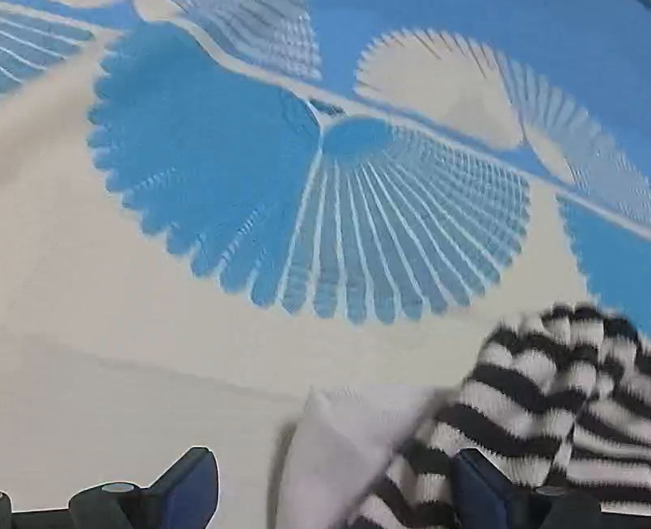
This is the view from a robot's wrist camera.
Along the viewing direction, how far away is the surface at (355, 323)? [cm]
26.6
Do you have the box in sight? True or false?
False.
